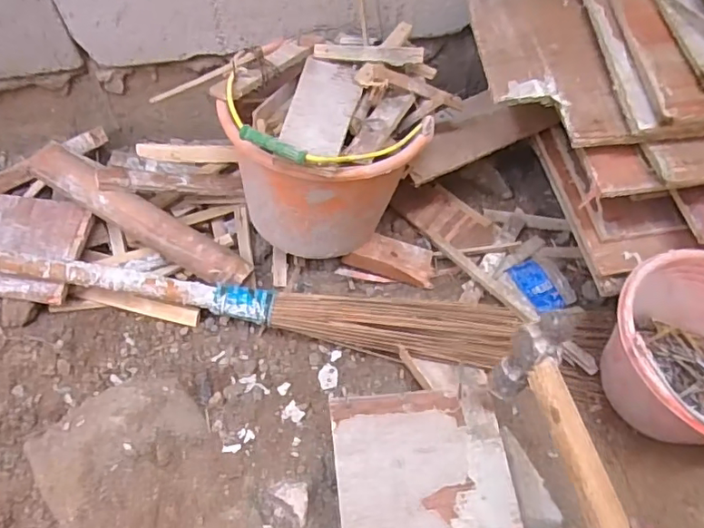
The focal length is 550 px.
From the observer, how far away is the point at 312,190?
0.689 meters

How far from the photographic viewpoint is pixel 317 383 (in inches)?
31.24

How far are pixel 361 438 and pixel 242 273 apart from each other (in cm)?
33.1

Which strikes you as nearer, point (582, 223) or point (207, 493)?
point (207, 493)

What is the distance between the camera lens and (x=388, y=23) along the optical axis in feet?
2.834

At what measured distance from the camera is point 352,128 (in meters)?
0.730

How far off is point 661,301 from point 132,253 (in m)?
0.808

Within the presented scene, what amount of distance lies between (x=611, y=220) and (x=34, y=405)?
2.789 ft

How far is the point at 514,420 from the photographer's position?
76.8 cm

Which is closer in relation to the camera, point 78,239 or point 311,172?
point 311,172

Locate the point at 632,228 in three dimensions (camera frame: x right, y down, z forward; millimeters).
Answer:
(393, -50, 773)

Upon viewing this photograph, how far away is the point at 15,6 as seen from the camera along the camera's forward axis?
2.551 ft

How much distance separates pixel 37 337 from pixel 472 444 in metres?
0.653

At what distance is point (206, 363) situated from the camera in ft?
2.679

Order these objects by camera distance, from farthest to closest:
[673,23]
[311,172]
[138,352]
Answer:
[138,352]
[673,23]
[311,172]

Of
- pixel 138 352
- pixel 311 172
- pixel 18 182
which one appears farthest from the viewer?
pixel 18 182

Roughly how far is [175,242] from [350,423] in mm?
389

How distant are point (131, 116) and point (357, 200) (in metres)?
0.472

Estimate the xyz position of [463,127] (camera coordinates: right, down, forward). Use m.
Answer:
(0.179, -0.219, 0.887)

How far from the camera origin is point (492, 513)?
0.584m

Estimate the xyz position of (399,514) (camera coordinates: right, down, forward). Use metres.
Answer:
(0.050, 0.264, 0.581)

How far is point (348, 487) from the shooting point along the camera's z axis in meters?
0.595
